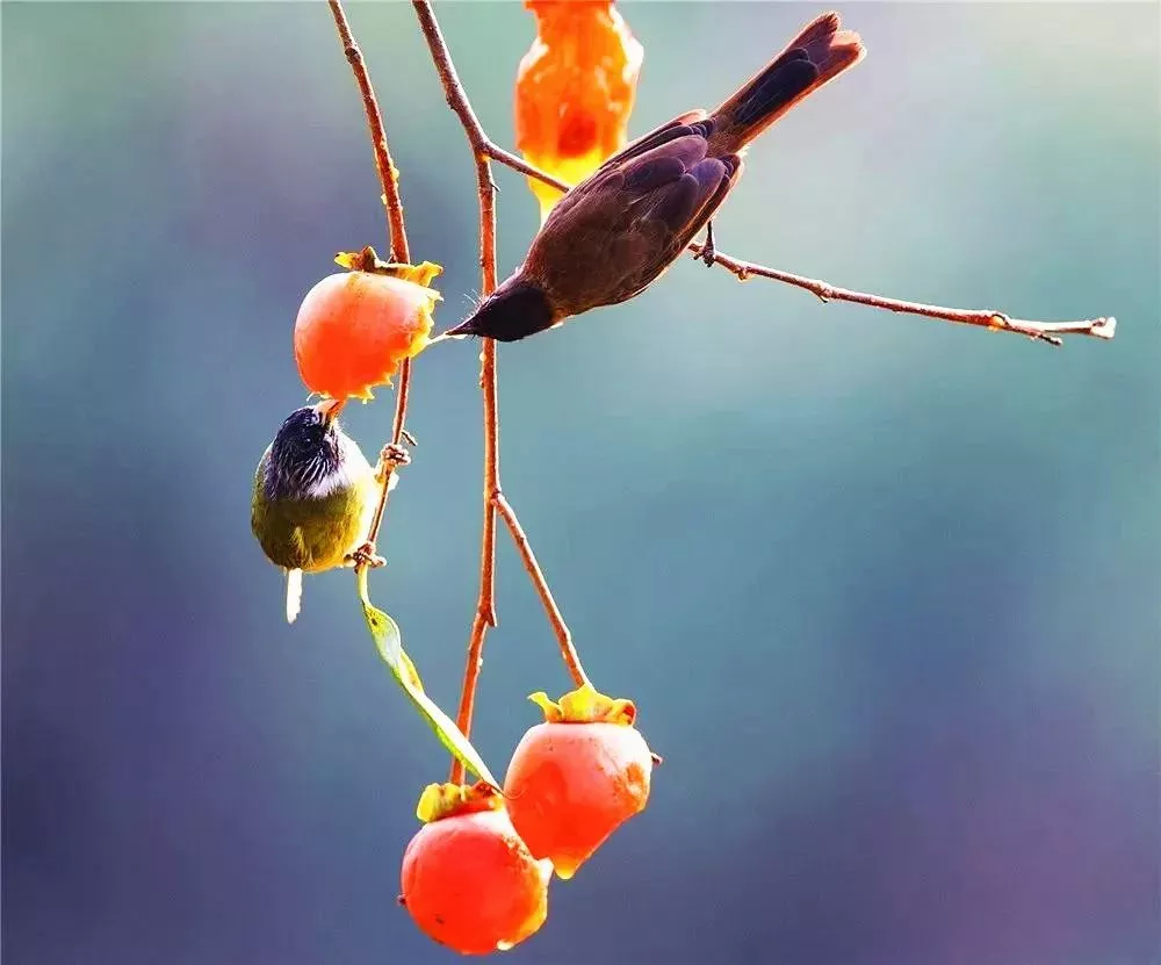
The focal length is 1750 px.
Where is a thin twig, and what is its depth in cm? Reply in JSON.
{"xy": [923, 309], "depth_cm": 51.1}
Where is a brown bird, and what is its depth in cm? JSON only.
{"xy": [651, 197], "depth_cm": 57.4}
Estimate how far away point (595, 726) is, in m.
0.561
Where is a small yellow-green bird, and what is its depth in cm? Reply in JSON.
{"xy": [312, 497], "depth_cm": 61.7}
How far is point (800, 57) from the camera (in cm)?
61.4
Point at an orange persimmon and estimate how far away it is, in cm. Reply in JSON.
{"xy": [576, 777], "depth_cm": 54.5}
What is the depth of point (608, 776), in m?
0.550
